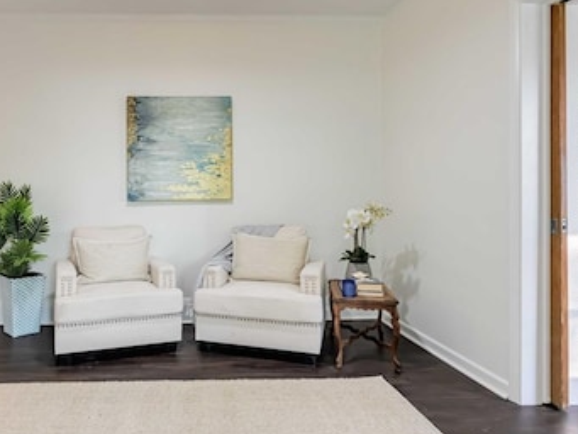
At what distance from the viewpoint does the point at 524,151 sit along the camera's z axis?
281 centimetres

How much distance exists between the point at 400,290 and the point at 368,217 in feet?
3.02

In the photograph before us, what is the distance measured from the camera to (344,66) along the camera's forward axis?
449 cm

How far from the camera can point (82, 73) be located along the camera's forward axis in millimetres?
3937

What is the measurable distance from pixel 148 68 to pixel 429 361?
3.15 metres

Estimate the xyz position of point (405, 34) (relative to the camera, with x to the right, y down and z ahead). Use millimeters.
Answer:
(893, -1467, 4057)

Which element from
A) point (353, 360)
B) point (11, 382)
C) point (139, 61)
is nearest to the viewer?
point (11, 382)

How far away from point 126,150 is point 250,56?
1386 mm

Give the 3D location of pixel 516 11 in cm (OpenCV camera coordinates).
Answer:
(116, -110, 279)

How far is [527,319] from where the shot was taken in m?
2.86

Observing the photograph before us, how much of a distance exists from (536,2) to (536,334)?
1741mm

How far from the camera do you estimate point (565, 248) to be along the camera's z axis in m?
2.81

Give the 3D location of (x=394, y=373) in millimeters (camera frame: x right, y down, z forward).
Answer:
(603, 954, 3213)

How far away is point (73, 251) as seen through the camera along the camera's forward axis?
11.8 feet

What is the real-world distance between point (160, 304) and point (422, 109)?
2.39 m

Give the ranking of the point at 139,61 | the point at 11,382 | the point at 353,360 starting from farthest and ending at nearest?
the point at 139,61 > the point at 353,360 > the point at 11,382

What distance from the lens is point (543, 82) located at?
2.82 metres

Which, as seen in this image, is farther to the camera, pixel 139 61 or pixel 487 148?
pixel 139 61

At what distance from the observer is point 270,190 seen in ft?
14.4

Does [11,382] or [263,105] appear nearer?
[11,382]

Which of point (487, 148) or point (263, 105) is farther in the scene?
point (263, 105)

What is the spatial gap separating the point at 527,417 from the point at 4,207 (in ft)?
12.1

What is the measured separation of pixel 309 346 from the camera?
3262mm
